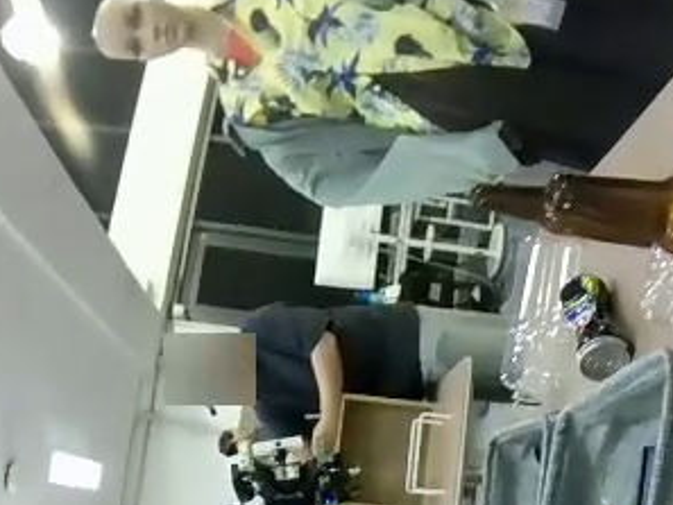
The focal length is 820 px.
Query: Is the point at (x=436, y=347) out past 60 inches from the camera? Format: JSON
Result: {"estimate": true}
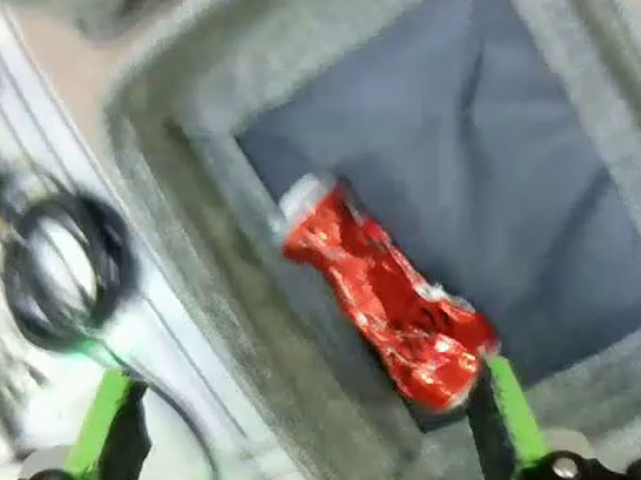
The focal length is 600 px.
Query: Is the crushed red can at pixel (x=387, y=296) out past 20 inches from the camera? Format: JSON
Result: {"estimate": false}
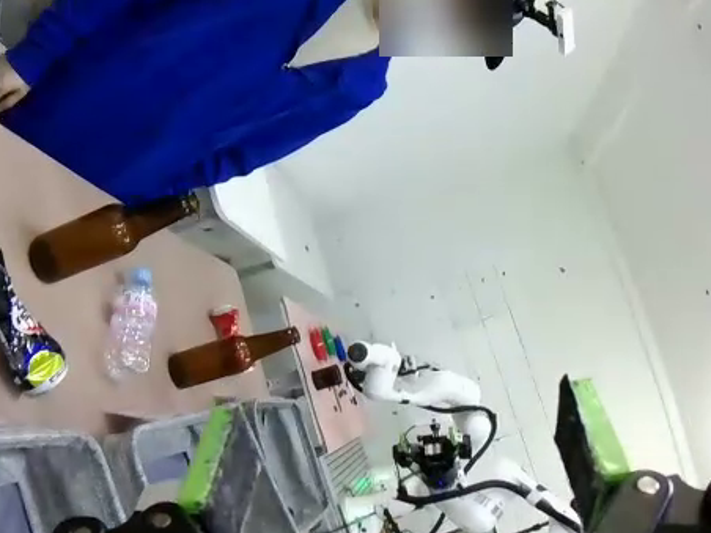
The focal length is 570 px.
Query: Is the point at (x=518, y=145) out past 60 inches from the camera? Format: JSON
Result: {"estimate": true}
